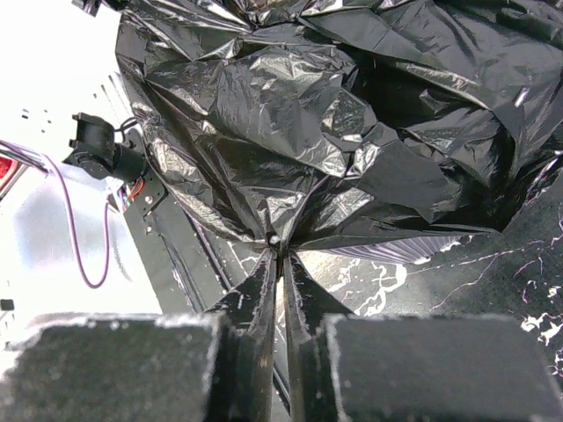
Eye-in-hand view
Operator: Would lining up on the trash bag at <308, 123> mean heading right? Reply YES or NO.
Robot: YES
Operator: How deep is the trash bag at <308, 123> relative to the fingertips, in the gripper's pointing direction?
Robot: 2.5 centimetres
